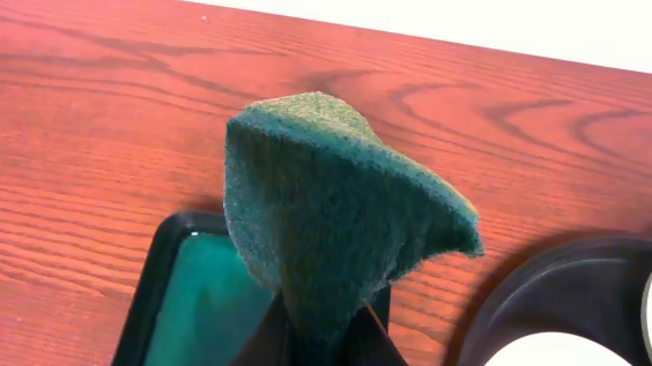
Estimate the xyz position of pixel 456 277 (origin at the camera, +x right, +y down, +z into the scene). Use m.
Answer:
(0.115, 0.084, 0.336)

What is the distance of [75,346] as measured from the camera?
28.9 cm

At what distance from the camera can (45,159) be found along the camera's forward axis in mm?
352

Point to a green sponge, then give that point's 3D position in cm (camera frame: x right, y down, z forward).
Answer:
[332,208], at (0.1, 0.5, 7.2)

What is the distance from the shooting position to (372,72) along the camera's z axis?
0.425m

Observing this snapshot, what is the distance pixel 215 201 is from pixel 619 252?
1.228ft

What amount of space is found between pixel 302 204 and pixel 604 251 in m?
0.380

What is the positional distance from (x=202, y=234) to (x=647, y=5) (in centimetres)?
47.3

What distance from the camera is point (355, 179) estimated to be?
7.0 cm

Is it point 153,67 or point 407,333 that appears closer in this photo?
point 407,333

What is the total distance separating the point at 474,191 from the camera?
373 mm

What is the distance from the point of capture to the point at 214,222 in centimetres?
31.4

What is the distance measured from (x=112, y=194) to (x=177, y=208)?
0.206ft

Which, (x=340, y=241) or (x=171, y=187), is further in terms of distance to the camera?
(x=171, y=187)

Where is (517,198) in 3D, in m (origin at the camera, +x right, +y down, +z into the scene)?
(0.188, 0.015, 0.372)

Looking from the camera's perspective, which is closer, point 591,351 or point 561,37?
point 591,351

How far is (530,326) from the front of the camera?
0.318m

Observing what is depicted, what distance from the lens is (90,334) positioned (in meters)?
0.294
